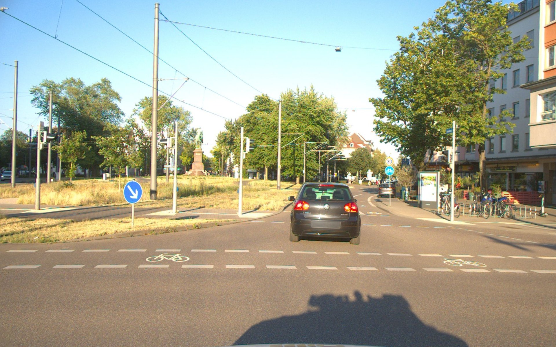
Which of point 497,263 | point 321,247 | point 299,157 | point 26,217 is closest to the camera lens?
point 497,263

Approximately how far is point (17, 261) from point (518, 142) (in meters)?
44.7

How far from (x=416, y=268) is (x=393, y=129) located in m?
32.6

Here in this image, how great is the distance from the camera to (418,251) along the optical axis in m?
10.6

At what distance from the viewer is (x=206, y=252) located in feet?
30.3

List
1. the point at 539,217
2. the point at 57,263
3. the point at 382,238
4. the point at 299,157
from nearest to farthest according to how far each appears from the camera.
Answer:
1. the point at 57,263
2. the point at 382,238
3. the point at 539,217
4. the point at 299,157

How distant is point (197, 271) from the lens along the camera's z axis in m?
7.33

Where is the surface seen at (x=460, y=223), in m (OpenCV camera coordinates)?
(7.52, 2.15, 19.82)

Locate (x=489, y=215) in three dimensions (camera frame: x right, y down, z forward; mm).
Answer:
(10734, 2210, 24245)

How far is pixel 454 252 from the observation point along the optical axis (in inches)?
410

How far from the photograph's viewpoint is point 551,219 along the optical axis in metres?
24.4

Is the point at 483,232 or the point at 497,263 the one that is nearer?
the point at 497,263

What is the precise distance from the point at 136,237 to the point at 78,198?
11.9 metres

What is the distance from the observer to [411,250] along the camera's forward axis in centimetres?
1055

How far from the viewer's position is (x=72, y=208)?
64.1ft

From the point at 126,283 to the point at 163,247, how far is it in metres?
3.40

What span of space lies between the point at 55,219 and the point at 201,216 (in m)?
5.02

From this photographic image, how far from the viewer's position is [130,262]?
26.7 ft

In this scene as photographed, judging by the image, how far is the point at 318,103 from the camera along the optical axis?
3102 inches

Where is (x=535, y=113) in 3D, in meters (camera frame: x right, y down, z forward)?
(16.97, -3.67, 31.41)

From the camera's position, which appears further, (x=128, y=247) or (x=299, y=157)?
(x=299, y=157)

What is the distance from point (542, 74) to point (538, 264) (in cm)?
2651

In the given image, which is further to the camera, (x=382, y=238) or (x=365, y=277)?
(x=382, y=238)
